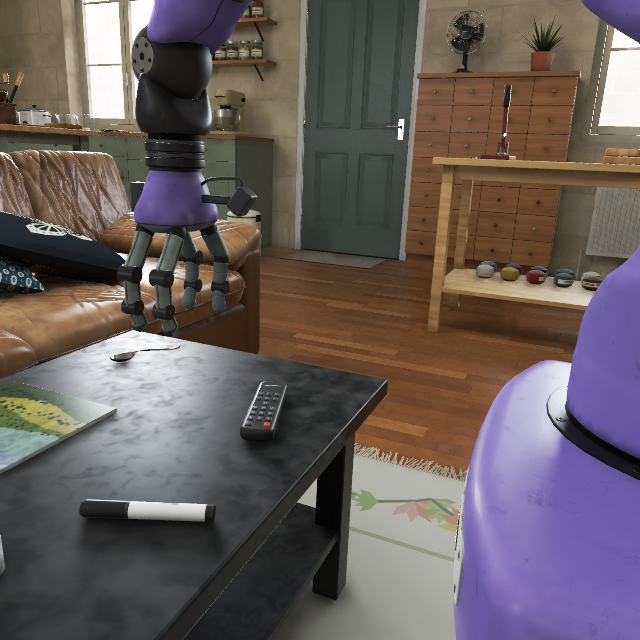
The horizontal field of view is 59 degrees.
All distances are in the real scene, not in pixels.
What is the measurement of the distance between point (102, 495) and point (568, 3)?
4250mm

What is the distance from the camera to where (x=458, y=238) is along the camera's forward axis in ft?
10.010

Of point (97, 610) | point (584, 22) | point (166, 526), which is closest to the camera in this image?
point (97, 610)

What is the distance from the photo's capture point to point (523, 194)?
12.323ft

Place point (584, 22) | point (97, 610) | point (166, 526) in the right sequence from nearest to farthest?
point (97, 610) → point (166, 526) → point (584, 22)

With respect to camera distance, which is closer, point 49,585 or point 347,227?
point 49,585

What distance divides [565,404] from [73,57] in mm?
6319

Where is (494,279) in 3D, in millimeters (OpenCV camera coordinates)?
(884, -205, 2853)

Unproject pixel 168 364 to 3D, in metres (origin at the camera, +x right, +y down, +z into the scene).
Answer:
(-0.269, 0.079, 0.999)

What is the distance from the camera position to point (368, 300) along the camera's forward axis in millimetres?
3234

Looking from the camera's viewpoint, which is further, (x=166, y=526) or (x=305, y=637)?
(x=305, y=637)

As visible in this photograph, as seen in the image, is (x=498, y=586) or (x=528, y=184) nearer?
(x=498, y=586)

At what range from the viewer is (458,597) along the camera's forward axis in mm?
263

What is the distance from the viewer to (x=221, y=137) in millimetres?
4248

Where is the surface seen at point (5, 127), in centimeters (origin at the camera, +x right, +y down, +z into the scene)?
(-164.0, -100.4, 293.7)

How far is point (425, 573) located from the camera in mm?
1105

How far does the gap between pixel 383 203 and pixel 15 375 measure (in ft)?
12.742

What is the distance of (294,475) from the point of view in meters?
0.669

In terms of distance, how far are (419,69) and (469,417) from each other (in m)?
3.205

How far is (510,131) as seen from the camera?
369.6 centimetres

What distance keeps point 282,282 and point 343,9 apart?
2.275 m

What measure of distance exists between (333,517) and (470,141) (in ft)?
11.076

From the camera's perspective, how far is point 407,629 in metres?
0.972
